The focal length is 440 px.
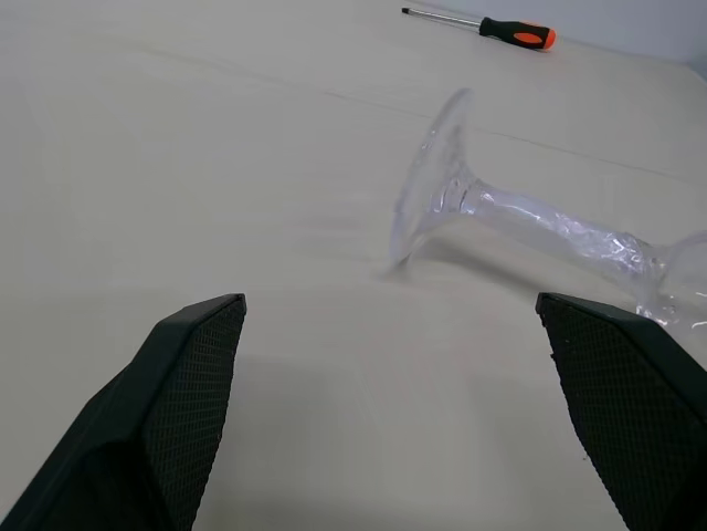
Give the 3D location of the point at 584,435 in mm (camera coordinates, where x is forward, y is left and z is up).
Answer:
(83, -45, -33)

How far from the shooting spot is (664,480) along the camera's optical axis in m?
0.06

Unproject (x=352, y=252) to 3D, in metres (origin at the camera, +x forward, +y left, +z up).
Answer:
(0.189, -0.001, 0.005)

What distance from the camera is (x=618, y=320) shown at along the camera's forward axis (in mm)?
76

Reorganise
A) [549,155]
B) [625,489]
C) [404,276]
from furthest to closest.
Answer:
[549,155] > [404,276] > [625,489]

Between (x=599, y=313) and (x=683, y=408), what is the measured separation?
22 mm

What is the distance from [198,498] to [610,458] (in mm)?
70

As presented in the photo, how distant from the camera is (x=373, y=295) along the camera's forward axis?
174 mm

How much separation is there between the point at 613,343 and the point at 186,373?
71mm

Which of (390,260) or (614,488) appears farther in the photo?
(390,260)

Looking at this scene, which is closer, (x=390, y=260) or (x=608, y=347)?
(x=608, y=347)

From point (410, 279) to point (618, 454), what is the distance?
0.12 m

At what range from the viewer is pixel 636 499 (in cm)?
6.9

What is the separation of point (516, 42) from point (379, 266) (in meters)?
0.47

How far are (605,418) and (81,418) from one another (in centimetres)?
8.3

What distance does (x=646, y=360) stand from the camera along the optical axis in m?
0.07

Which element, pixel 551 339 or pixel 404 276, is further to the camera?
pixel 404 276

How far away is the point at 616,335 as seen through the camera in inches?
2.90

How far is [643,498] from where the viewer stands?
0.220ft

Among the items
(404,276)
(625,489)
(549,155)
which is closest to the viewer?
(625,489)

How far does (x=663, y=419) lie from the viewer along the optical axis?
63 millimetres

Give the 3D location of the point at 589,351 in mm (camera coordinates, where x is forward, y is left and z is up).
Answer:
(82, -45, -16)

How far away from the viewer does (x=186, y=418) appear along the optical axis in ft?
0.22
